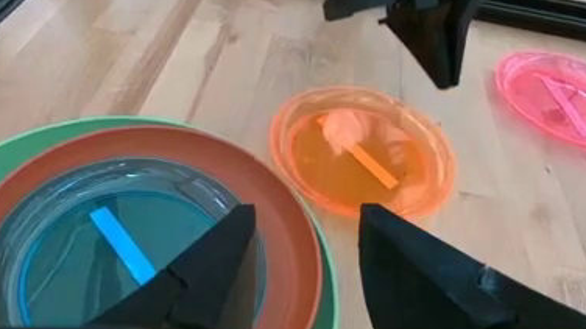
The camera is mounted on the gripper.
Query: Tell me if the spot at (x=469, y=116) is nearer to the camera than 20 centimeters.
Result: No.
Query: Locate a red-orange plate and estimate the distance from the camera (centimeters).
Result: (x=292, y=242), 31 centimeters
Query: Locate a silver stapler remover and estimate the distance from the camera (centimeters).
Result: Not visible.
